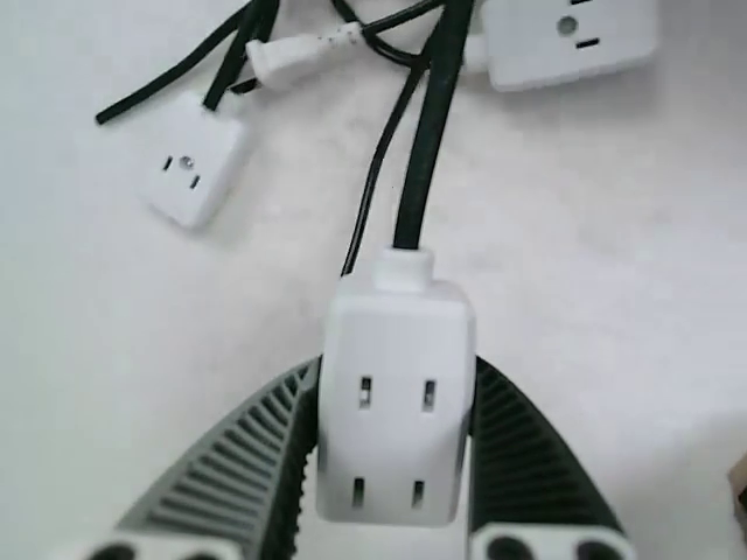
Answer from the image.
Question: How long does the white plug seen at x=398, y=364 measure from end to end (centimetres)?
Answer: 5.6 cm

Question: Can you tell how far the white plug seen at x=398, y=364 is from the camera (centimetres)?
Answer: 10.4 cm

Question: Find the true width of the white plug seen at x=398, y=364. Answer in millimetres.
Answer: 31 mm

